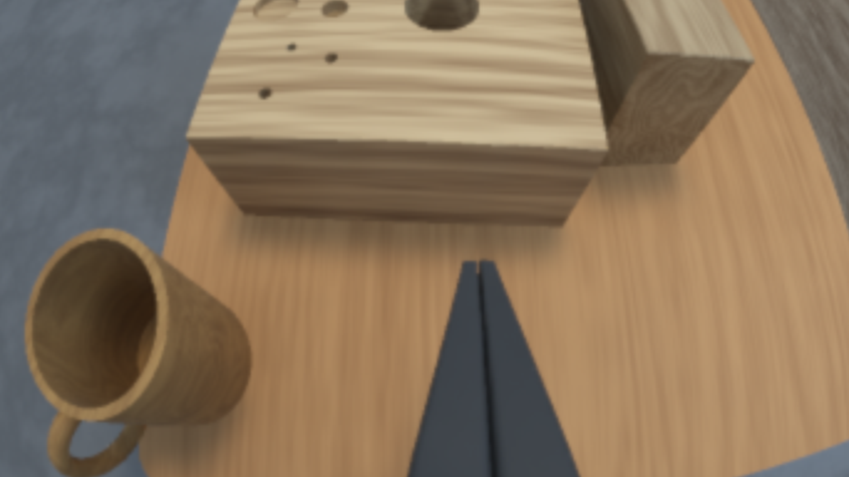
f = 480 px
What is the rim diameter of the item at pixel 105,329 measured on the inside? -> About 6.4 cm
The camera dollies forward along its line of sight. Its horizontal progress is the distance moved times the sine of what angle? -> About 22°
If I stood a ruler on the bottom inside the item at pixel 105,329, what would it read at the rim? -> About 8.1 cm
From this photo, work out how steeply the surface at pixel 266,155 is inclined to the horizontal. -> About 90°
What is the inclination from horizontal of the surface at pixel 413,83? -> About 0°
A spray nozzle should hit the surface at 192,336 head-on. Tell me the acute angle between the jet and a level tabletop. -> About 1°
